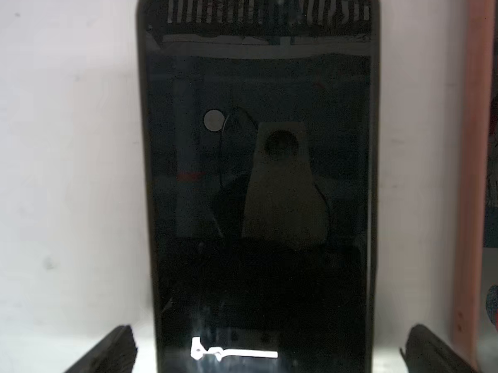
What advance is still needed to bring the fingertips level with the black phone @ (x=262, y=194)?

2.2 cm

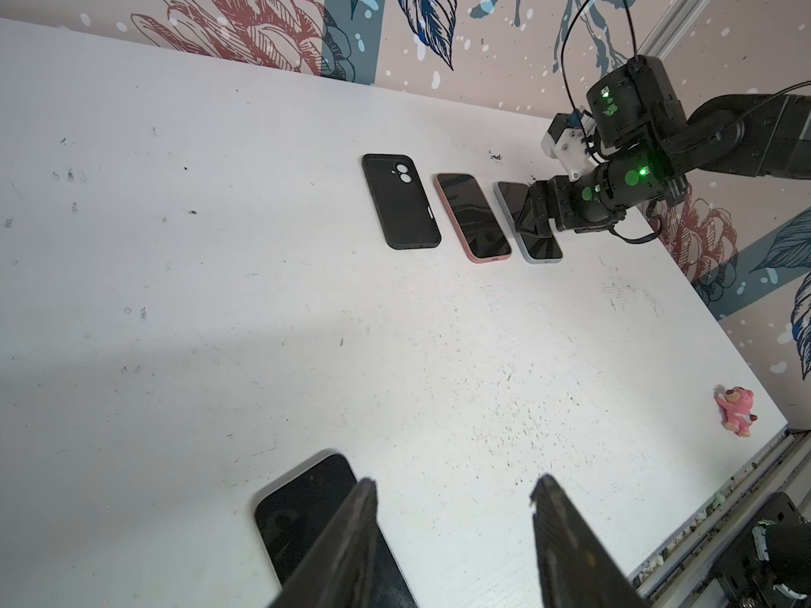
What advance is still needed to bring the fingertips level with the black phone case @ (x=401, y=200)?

40.3 cm

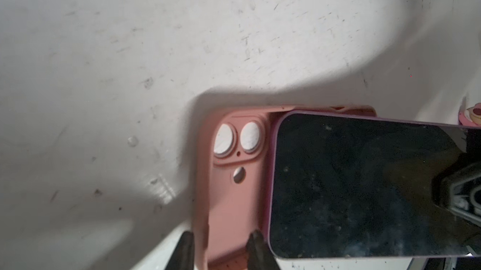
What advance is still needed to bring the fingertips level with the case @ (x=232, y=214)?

2.0 cm

